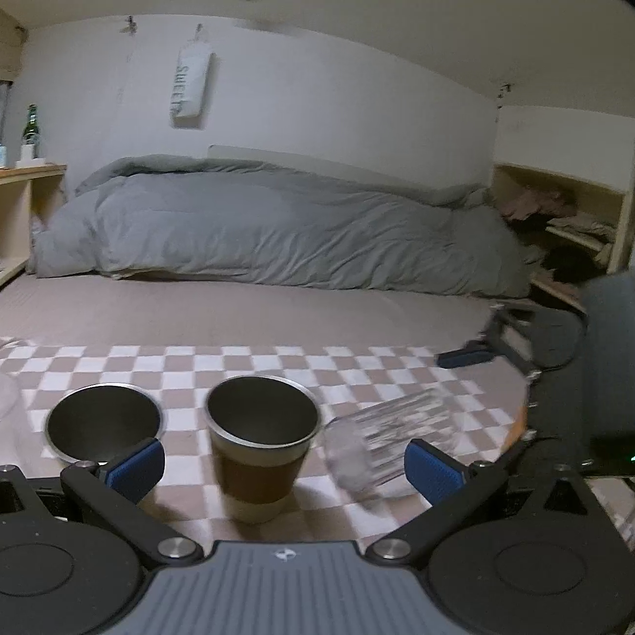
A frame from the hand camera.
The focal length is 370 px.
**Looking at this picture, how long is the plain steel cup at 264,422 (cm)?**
Around 11.1 centimetres

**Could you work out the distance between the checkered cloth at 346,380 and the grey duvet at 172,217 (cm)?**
Around 75.1 centimetres

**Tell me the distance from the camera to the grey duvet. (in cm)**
Around 95.8 centimetres

